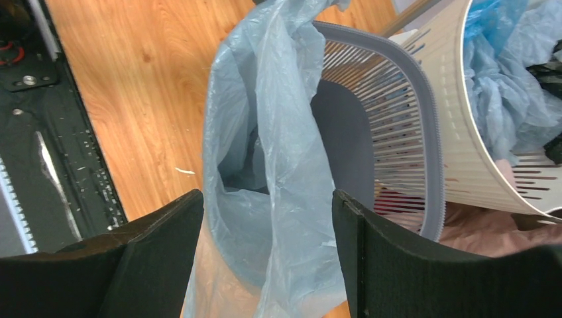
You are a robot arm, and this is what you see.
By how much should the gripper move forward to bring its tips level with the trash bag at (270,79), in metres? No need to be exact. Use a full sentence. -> The fingertips would draw even with the trash bag at (270,79) after a forward move of 0.10 metres.
